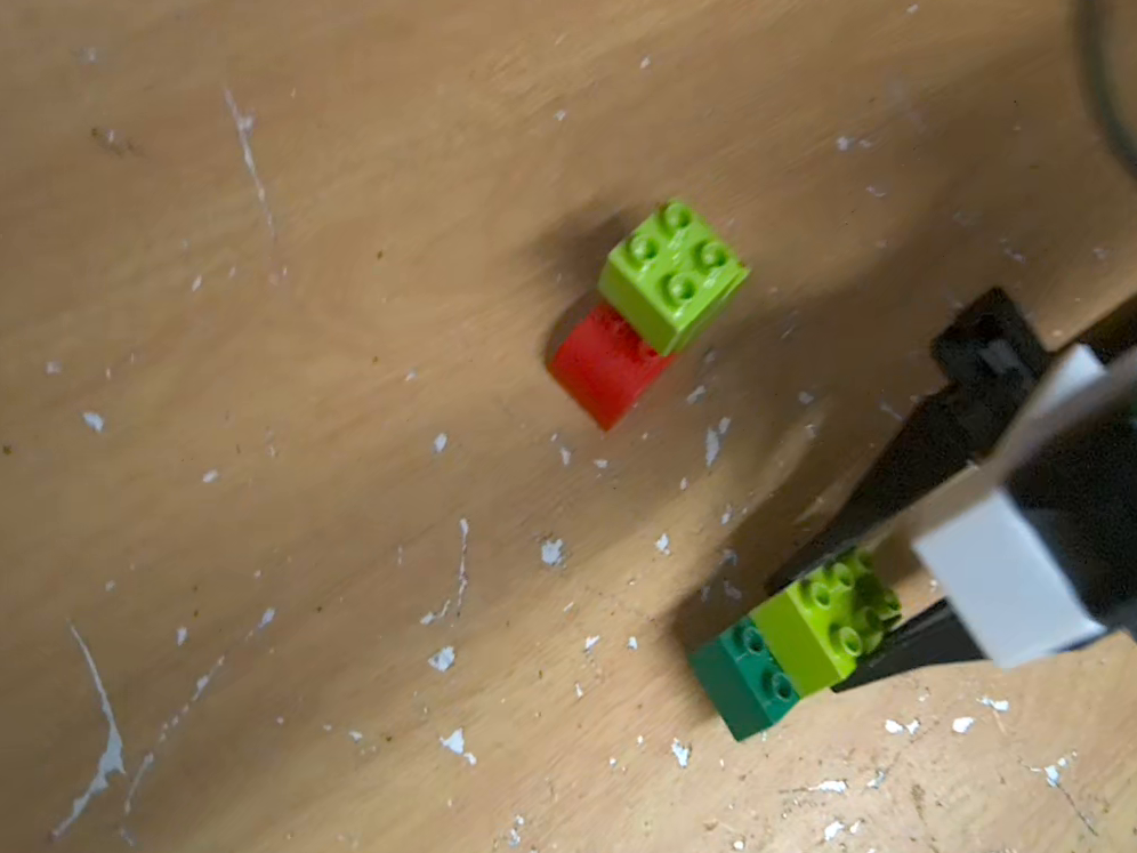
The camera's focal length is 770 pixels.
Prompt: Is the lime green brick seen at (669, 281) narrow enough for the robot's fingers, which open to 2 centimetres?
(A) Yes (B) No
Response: (B)

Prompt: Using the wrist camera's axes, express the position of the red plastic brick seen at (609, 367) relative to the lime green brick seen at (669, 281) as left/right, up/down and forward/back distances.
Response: Left by 1.8 centimetres, down by 1.8 centimetres and forward by 3.6 centimetres.

